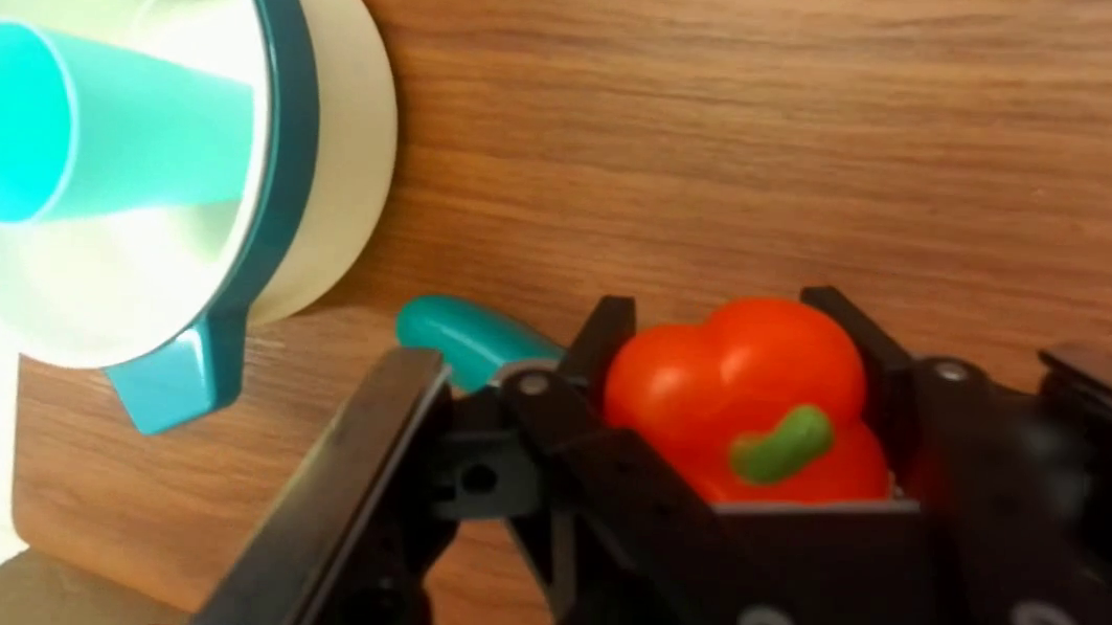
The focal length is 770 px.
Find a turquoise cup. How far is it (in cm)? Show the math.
Pixel: (95, 131)
Edges: (74, 218), (116, 47)
Apparent span = √((116 - 74)² + (218 - 47)²) = 176 px
Real span ≈ 4.3 cm
Distance = focal length × real span / apparent span = 770 × 4.3 / 176 = 18.8 cm
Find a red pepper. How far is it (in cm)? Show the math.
Pixel: (736, 387)
Edges: (605, 400), (863, 400)
Apparent span = 863 - 605 = 258 px
Real span ≈ 4.4 cm
Distance = focal length × real span / apparent span = 770 × 4.4 / 258 = 13.1 cm
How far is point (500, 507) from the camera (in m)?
0.115
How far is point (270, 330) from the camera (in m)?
0.251
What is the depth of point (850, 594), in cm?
8.2
